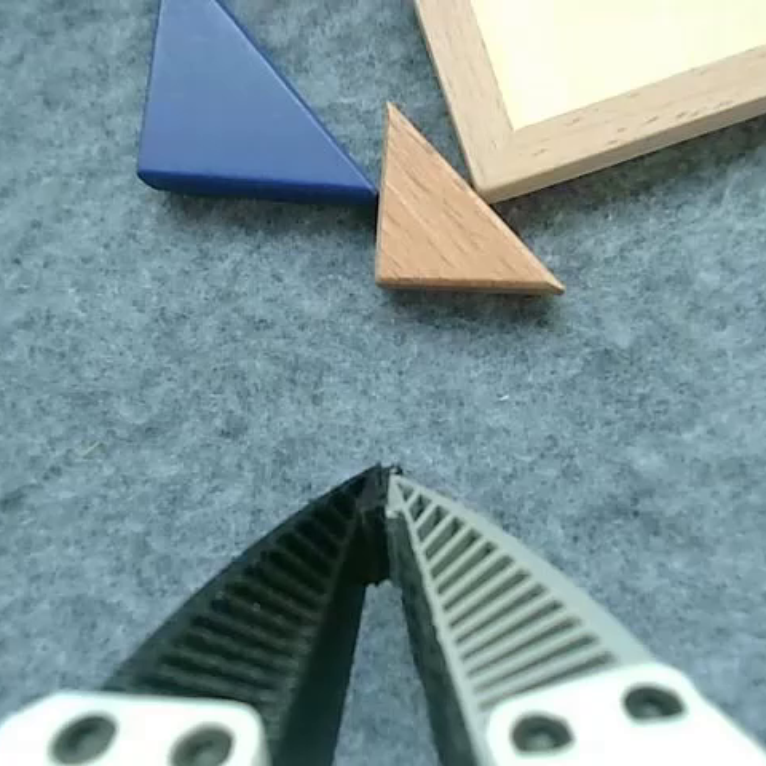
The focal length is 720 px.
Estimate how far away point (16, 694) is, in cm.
14.3
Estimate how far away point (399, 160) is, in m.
0.132
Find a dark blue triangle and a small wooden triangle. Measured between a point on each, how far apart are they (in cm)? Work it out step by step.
Dark blue triangle: pixel (229, 128), depth ~ 13.7 cm
Small wooden triangle: pixel (442, 240), depth ~ 13.0 cm
Gap across the image ~ 4.6 cm
Depth gap = 13.7 - 13.0 = 0.7 cm
Straight-line distance = sqrt(gap across the image**2 + depth gap**2) = sqrt(4.6**2 + 0.7**2) = 4.7 cm
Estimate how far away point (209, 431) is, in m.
0.142
